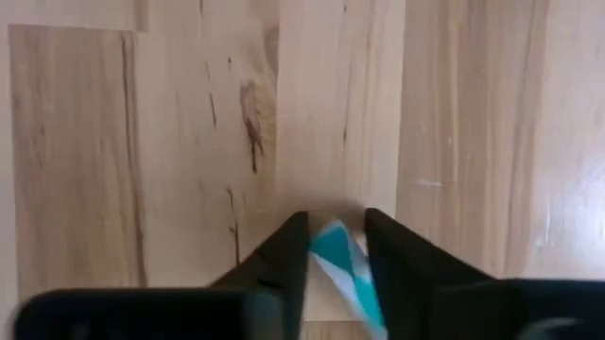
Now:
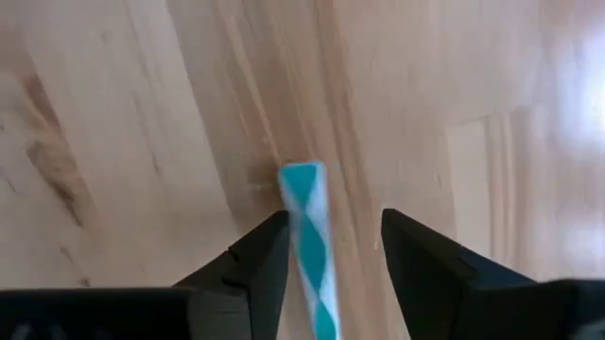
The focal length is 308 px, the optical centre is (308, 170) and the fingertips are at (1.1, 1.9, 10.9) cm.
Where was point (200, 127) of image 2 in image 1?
[397, 107]
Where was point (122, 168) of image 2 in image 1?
[315, 126]
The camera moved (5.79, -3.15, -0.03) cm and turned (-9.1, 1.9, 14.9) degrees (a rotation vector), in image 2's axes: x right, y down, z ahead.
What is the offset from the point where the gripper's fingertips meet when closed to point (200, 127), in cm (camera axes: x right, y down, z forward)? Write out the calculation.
Same point in image 1: (397, 107)
Lens distortion: small
Corrected for the turn = (397, 107) rotated by (9.1, -1.9, -14.9) degrees = (364, 34)
Disparity in x = 364 - 200 = 164 px
Pixels from centre = 364 - 308 = 56 px
Depth = (focal length · move right - pixels from centre · move ahead) / disparity = (308 · 5.79 - 56 · (-0.03)) / 164 = (1783.32 - (-1.68)) / 164 = 1785 / 164 = 10.9 cm
Right of the camera = (x - centre x) · depth / focal length = (200 - 308) · 10.9 / 308 = -3.8 cm
Down from the camera = (y - centre y) · depth / focal length = (127 - 170) · 10.9 / 308 = -1.5 cm
From the fingertips = (right, down, depth) - fingertips = (-3.8, -1.5, 10.9) - (1.1, 1.9, 10.9) = (-4.9, -3.4, 0.0) cm
If I closed now, would that point be between the fingertips? no
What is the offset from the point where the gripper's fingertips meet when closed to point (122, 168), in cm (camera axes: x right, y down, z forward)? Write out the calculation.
Same point in image 1: (315, 126)
Lens distortion: small
Corrected for the turn = (315, 126) rotated by (9.1, -1.9, -14.9) degrees = (286, 76)
Disparity in x = 286 - 122 = 164 px
Pixels from centre = 286 - 308 = -22 px
Depth = (focal length · move right - pixels from centre · move ahead) / disparity = (308 · 5.79 - (-22) · (-0.03)) / 164 = (1783.32 - 0.66) / 164 = 1782.66 / 164 = 10.9 cm
Right of the camera = (x - centre x) · depth / focal length = (122 - 308) · 10.9 / 308 = -6.6 cm
Down from the camera = (y - centre y) · depth / focal length = (168 - 170) · 10.9 / 308 = -0.1 cm
From the fingertips = (right, down, depth) - fingertips = (-6.6, -0.1, 10.9) - (1.1, 1.9, 10.9) = (-7.7, -2.0, 0.0) cm
If I closed now, would that point be between the fingertips? no
